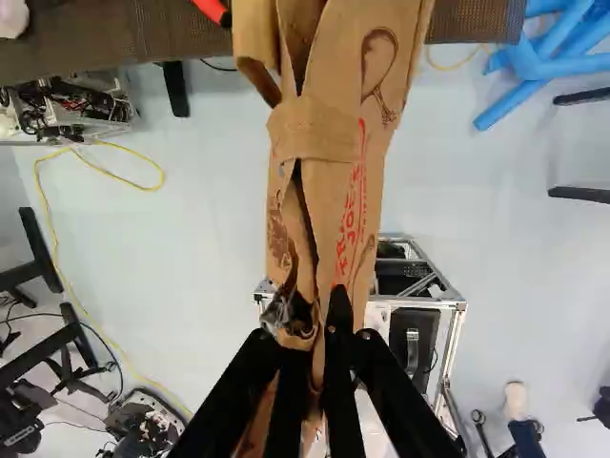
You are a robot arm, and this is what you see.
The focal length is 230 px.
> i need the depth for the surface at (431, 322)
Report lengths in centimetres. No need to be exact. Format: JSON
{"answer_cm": 60}
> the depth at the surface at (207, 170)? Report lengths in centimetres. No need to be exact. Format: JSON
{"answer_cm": 111}
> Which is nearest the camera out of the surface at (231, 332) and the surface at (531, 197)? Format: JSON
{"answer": "surface at (531, 197)"}
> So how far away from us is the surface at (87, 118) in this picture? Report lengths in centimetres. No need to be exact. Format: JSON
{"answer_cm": 81}
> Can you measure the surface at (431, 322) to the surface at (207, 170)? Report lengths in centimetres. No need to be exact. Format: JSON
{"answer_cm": 113}
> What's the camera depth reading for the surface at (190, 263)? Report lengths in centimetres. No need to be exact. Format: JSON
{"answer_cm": 131}
